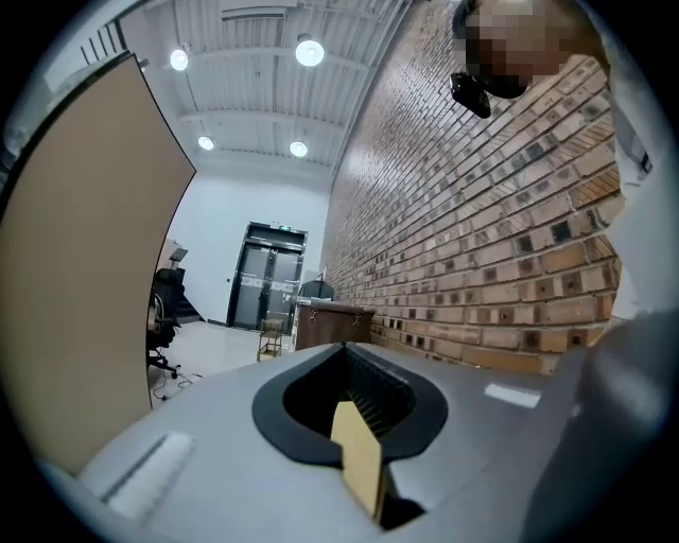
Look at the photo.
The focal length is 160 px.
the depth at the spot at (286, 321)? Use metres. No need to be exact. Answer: 4.36 metres
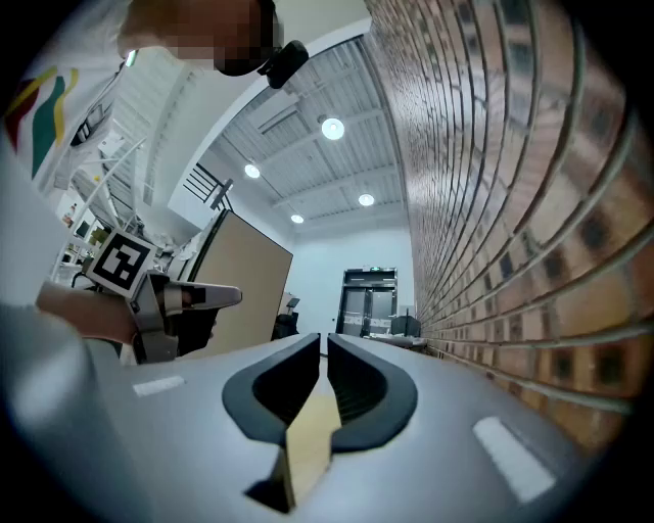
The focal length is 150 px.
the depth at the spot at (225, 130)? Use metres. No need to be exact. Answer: 3.53 metres
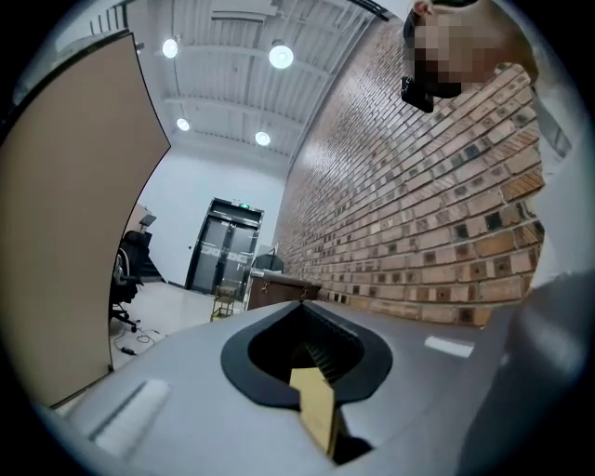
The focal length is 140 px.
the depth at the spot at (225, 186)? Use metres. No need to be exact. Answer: 4.52 metres
